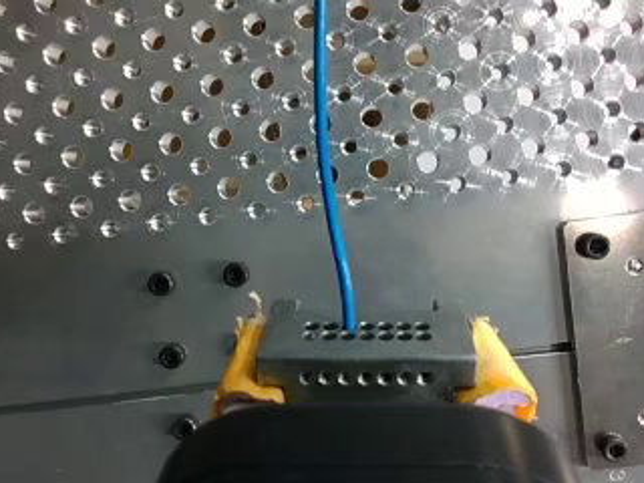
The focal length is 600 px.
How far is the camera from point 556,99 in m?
0.228

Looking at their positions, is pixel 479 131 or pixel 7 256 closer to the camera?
pixel 479 131

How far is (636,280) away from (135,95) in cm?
20.7

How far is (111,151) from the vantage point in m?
0.248

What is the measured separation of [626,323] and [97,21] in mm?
235

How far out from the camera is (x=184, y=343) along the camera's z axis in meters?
0.251

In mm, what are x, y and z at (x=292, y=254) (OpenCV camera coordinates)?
(-12, 5, 243)

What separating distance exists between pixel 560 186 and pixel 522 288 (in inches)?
1.67

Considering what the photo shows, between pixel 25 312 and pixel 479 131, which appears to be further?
pixel 25 312

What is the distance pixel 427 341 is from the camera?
11.4cm

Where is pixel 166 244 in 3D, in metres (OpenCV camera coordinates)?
(-0.063, 0.001, 0.248)

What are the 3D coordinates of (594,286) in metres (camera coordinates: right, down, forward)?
(0.105, 0.017, 0.228)

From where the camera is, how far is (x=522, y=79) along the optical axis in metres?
0.229

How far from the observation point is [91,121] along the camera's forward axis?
0.811ft

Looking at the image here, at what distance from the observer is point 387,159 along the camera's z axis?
0.776 ft

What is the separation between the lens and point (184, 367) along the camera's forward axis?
0.252m

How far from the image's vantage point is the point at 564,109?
0.228 meters

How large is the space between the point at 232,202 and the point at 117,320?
0.224ft

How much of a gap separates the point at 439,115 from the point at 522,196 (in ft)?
0.147

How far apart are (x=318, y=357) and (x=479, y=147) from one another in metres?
0.148
